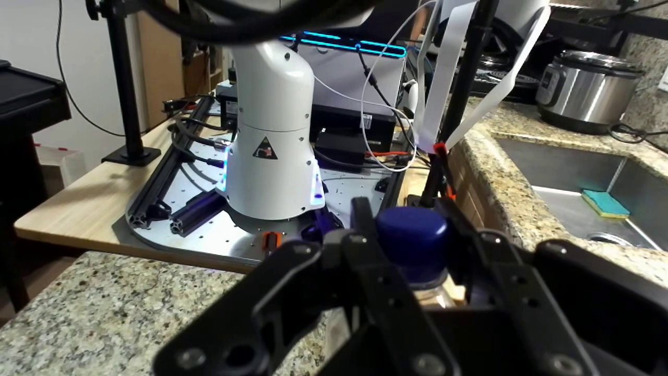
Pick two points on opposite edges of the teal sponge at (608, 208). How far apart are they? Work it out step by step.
Real span ≈ 12.6 cm
Opposite edges: (587, 189), (620, 219)
Span in the image = √((620 - 587)² + (219 - 189)²) = 45 px
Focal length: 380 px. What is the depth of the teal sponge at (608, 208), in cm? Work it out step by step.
Distance = focal length · real span / span in the image = 380 · 12.6 / 45 = 106.4 cm
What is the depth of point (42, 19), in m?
1.599
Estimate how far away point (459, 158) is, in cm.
100.2
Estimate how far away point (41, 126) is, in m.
1.229
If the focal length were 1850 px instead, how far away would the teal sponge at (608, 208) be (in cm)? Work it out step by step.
Distance = focal length · real span / span in the image = 1850 · 12.6 / 45 = 518.0 cm
